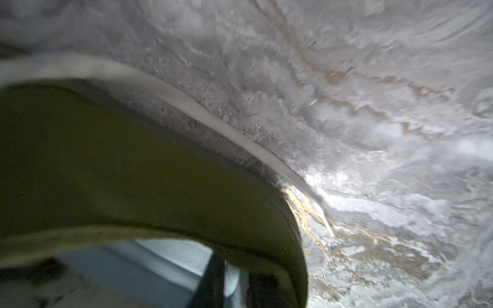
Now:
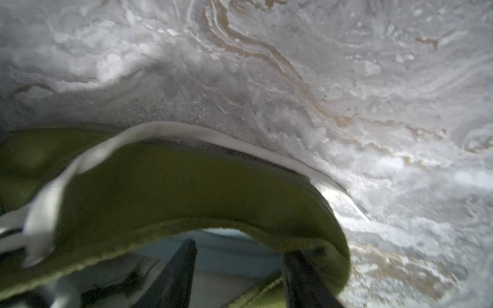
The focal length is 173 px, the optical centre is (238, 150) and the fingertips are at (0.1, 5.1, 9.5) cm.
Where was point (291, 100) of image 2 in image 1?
[272, 48]
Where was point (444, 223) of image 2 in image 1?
[439, 200]
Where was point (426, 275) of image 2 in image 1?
[415, 255]
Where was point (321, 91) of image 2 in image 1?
[309, 36]
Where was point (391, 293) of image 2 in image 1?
[377, 276]
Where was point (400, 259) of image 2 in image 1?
[389, 240]
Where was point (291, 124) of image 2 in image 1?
[271, 80]
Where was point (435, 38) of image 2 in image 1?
out of view
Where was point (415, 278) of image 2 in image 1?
[403, 259]
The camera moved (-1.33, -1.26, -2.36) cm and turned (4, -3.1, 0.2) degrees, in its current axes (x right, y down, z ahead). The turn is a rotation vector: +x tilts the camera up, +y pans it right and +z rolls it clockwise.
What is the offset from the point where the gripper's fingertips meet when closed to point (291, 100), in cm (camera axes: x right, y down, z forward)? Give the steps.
In image 1: (272, 48)
Lens distortion: small
With the camera's turn undone = (272, 48) rotated by (-4, 3.1, -0.2) degrees = (280, 62)
Disparity in y = 62 - 100 = -38 px
Pixels from centre = 62 - 150 = -88 px
Depth = (focal length × move down - pixels from centre × move ahead) / disparity = (173 × (-1.26) - (-88) × (-2.36)) / (-38) = (-217.98 - 207.68) / (-38) = -425.66 / (-38) = 11.2 cm
Right of the camera ≈ 3.4 cm
Down from the camera ≈ -3.0 cm
Offset = (right, down, depth) - fingertips = (3.4, -3.0, 11.2) - (0.1, 5.1, 9.5) = (3.3, -8.1, 1.7) cm
Would closing now pinch that exact spot? no
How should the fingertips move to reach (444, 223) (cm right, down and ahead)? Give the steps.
In image 1: (439, 200)
Lens distortion: small
With the camera's turn undone = (439, 200) rotated by (-4, 3.1, -0.2) degrees = (468, 217)
Disparity in x = 468 - 444 = 24 px
Pixels from centre = 468 - 238 = 230 px
Depth = (focal length × move right - pixels from centre × move ahead) / disparity = (173 × (-1.33) - 230 × (-2.36)) / 24 = (-230.09 - (-542.8)) / 24 = 312.71 / 24 = 13.0 cm
Right of the camera ≈ 15.5 cm
Down from the camera ≈ 5.1 cm
Offset = (right, down, depth) - fingertips = (15.5, 5.1, 13.0) - (0.1, 5.1, 9.5) = (15.4, 0.0, 3.5) cm
Would closing now pinch that exact spot? no
